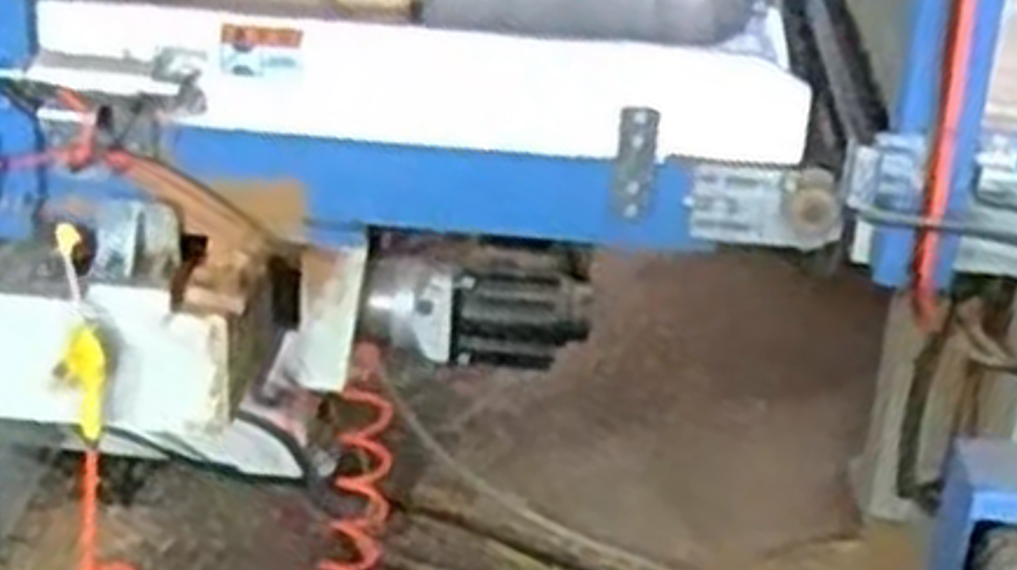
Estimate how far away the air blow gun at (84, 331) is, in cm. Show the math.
Edge pixels: (83, 228), (83, 443)
Physical size: about 22.5 cm
Size in pixels = 443 - 228 = 215 px
Focal length: about 1760 px
Depth = focal length * physical size / size in pixels = 1760 * 22.5 / 215 = 184.2 cm
